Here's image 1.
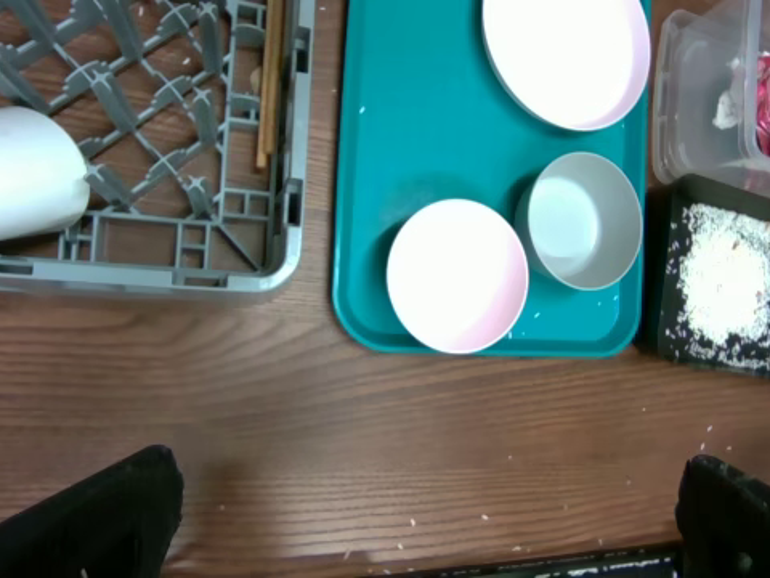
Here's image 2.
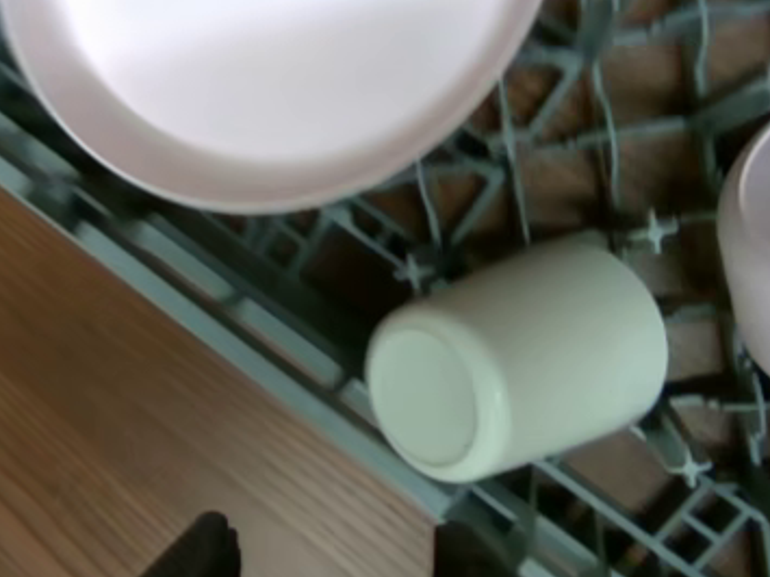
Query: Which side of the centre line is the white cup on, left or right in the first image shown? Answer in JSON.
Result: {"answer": "left"}
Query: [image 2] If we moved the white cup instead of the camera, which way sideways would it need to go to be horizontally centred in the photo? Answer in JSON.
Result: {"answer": "left"}
